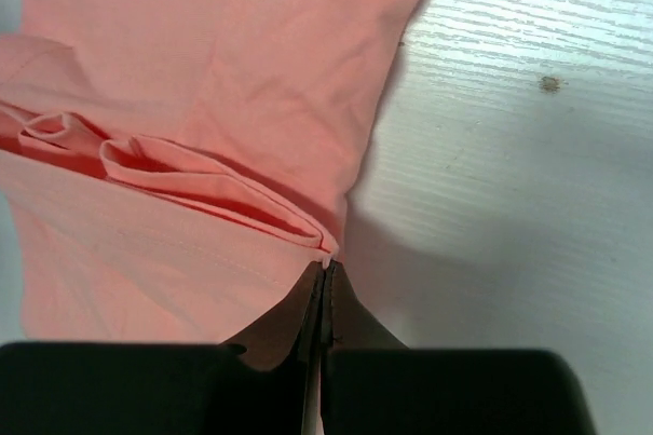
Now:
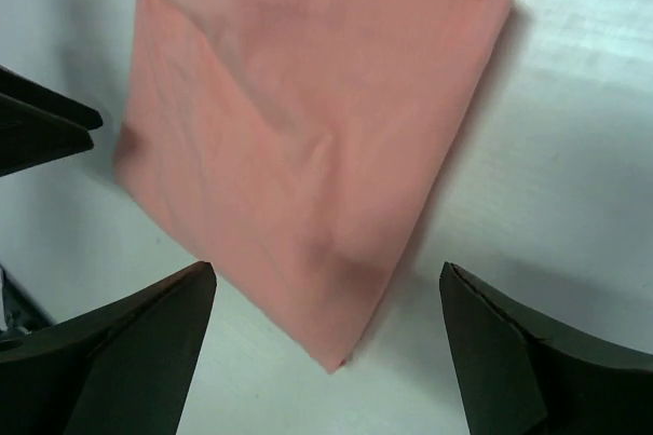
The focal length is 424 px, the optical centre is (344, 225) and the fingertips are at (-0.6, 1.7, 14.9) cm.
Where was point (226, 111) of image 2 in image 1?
[126, 292]
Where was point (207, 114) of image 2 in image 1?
[109, 292]
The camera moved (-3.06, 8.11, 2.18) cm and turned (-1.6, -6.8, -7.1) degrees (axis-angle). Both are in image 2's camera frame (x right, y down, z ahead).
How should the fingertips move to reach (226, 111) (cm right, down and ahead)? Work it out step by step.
Same point in image 1: (126, 292)
Lens distortion: small
Without the rotation = (126, 292) rotated by (1.6, 6.8, 7.1) degrees = (181, 254)
Shift in y = 254 − 111 = 143 px
Pixels from centre = 254 − 225 = 29 px
Depth = (focal length × move down − pixels from centre × move ahead) / shift = (424 × 8.11 − 29 × 2.18) / 143 = (3438.64 − 63.22) / 143 = 3375.42 / 143 = 23.6 cm
Right of the camera = (x − centre x) × depth / focal length = (226 − 344) × 23.6 / 424 = -6.6 cm
Down from the camera = (y − centre y) × depth / focal length = (111 − 225) × 23.6 / 424 = -6.3 cm
From the fingertips = (right, down, depth) − fingertips = (-6.6, -6.3, 23.6) − (-0.6, 1.7, 14.9) = (-6.0, -8.0, 8.7) cm
Would the fingertips close on that exact spot? no
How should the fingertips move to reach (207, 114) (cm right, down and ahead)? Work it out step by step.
Same point in image 1: (109, 292)
Lens distortion: small
Without the rotation = (109, 292) rotated by (1.6, 6.8, 7.1) degrees = (166, 252)
Shift in y = 252 − 114 = 138 px
Pixels from centre = 252 − 225 = 27 px
Depth = (focal length × move down − pixels from centre × move ahead) / shift = (424 × 8.11 − 27 × 2.18) / 138 = (3438.64 − 58.86) / 138 = 3379.78 / 138 = 24.5 cm
Right of the camera = (x − centre x) × depth / focal length = (207 − 344) × 24.5 / 424 = -7.9 cm
Down from the camera = (y − centre y) × depth / focal length = (114 − 225) × 24.5 / 424 = -6.4 cm
From the fingertips = (right, down, depth) − fingertips = (-7.9, -6.4, 24.5) − (-0.6, 1.7, 14.9) = (-7.3, -8.1, 9.6) cm
Would the fingertips close on that exact spot? no
